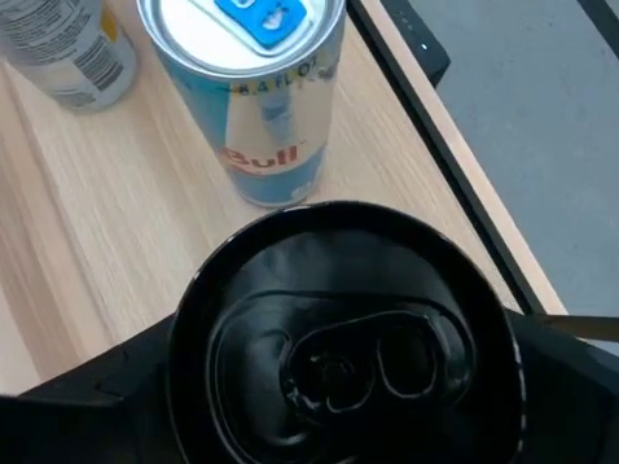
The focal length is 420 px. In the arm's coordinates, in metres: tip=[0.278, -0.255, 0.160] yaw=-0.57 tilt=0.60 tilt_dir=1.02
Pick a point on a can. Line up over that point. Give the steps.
Can: at (247, 51)
Going straight down, the gripper lands at: (324, 326)
Offset right in the picture ≈ -0.024 m
Offset up in the picture ≈ 0.061 m
Picture right, in the arm's axes = (cos(yaw), sin(yaw)) = (cos(-0.57), sin(-0.57)) = (0.842, -0.540)
Picture up, in the arm's axes = (-sin(yaw), cos(yaw)) = (0.540, 0.842)
Move = offset right × picture right + offset up × picture up = -0.024 × (0.842, -0.540) + 0.061 × (0.540, 0.842) = (0.013, 0.064) m
Goal = tip + move = (0.278, -0.255) + (0.013, 0.064) = (0.291, -0.191) m
Length of the move = √(0.013² + 0.064²) = 0.065 m
Lined up before moving (within 0.02 m)? 0.065 ≥ 0.02, so no
